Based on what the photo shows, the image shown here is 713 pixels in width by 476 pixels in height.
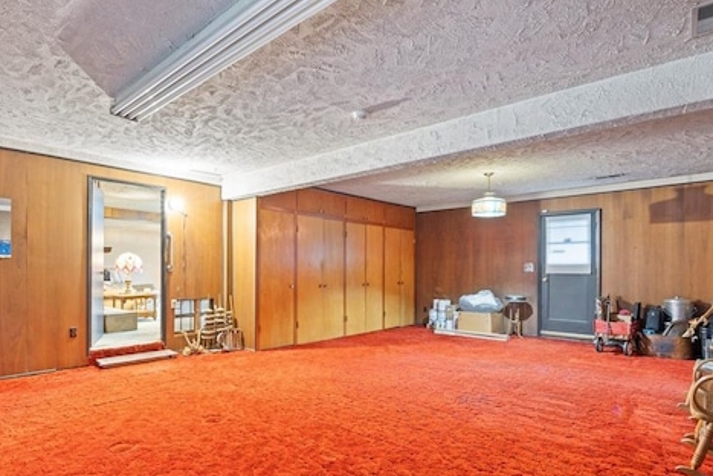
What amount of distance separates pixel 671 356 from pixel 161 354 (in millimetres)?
7042

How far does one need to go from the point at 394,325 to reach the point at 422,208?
2645mm

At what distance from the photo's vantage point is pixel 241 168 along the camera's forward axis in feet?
18.7

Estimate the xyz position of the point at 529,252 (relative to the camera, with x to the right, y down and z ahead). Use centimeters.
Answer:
(317, 30, 801)

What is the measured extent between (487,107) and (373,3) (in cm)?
173

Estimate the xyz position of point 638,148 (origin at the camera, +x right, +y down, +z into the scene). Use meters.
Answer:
(3.15, -0.98, 5.02)

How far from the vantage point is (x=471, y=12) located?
7.53 feet

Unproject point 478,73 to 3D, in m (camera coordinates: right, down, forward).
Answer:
(0.82, -1.11, 2.99)

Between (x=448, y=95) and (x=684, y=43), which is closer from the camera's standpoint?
(x=684, y=43)

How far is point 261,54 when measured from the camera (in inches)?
104

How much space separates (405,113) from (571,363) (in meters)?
3.99

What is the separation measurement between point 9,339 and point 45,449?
2.45 metres

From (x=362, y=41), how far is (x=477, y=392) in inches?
129

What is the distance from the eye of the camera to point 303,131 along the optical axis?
4.17 m

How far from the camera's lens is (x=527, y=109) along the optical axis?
3470mm

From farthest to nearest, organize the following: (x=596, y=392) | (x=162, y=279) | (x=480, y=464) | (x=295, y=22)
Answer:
(x=162, y=279), (x=596, y=392), (x=480, y=464), (x=295, y=22)

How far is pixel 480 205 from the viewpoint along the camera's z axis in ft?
20.3

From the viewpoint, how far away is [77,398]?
3.54 meters

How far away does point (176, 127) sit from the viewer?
3.96 m

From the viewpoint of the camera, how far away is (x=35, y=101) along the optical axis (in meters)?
3.28

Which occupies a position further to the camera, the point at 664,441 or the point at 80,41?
the point at 664,441

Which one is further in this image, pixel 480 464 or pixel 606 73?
pixel 606 73

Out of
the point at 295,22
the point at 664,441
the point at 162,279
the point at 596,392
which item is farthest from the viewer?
the point at 162,279
